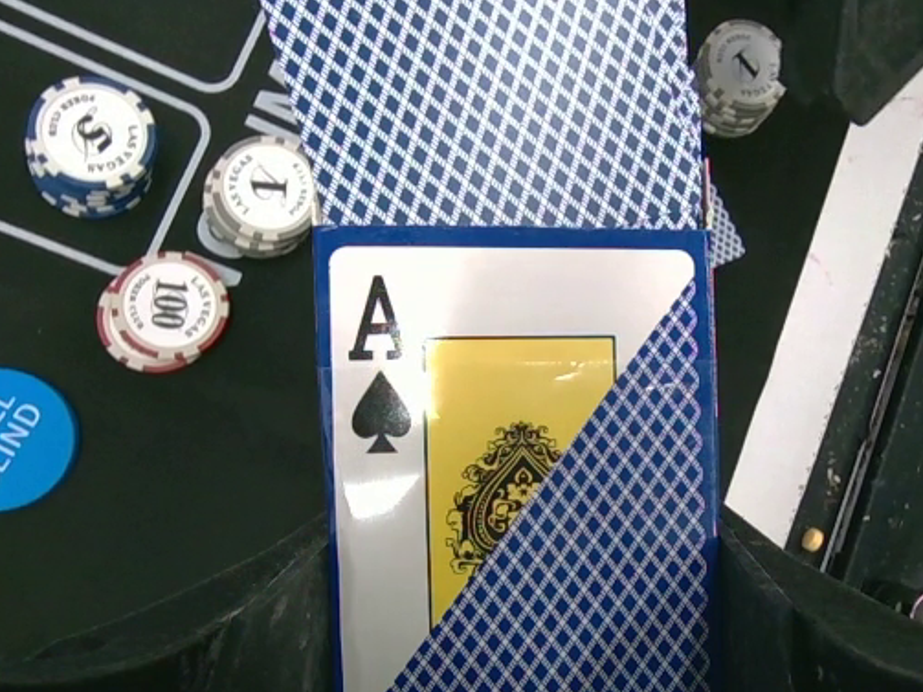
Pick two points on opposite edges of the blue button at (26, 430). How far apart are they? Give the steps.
True size ≈ 4.6 cm
Endpoints: (26, 373), (26, 503)
Size in pixels = 503 - 373 = 130 px
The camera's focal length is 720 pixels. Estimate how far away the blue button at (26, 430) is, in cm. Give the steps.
Depth = focal length * true size / size in pixels = 720 * 4.6 / 130 = 25.5 cm
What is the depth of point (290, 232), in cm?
26.7
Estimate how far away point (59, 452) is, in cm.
25.4
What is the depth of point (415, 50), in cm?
10.7
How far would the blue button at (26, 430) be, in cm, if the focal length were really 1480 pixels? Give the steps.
Depth = focal length * true size / size in pixels = 1480 * 4.6 / 130 = 52.4 cm
